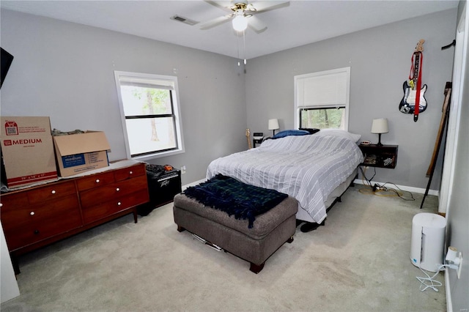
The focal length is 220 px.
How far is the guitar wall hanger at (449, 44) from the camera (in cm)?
283.8
